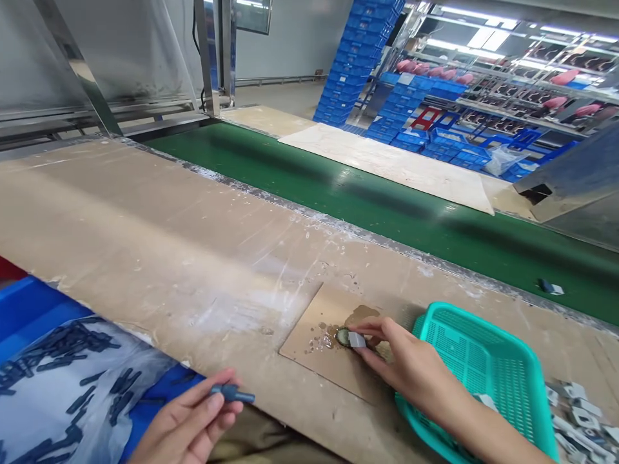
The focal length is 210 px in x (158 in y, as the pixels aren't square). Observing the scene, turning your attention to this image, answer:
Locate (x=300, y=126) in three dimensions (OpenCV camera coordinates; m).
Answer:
(-0.047, -0.644, 0.944)

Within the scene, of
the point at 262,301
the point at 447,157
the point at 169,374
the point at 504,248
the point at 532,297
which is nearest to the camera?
the point at 262,301

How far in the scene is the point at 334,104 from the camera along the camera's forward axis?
8.533 feet

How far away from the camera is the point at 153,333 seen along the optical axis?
24.6 cm

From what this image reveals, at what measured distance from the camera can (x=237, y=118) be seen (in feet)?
2.72

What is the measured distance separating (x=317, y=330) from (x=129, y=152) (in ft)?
2.34

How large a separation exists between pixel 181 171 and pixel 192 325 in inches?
18.44

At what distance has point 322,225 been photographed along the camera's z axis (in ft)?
1.59

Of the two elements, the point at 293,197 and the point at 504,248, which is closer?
the point at 293,197

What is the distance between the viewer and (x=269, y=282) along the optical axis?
1.141 ft

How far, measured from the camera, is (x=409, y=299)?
1.343 feet

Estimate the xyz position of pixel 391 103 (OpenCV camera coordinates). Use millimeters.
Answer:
(905, -1942, 2481)

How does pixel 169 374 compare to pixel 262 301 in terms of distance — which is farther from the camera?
pixel 169 374

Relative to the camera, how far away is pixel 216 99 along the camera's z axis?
74.6 cm

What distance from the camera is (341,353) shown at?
0.30 meters

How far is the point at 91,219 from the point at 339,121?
3.23 meters

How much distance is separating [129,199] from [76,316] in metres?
0.36

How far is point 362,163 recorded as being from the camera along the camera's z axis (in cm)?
80.8

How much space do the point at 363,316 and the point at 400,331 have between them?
4.33 inches

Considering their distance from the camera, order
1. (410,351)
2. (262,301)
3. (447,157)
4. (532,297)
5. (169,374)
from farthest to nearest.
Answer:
(447,157)
(532,297)
(169,374)
(262,301)
(410,351)

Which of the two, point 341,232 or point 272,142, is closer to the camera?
point 341,232

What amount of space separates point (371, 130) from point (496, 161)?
77.92 inches

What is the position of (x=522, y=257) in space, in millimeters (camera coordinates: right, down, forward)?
(553, 90, 623)
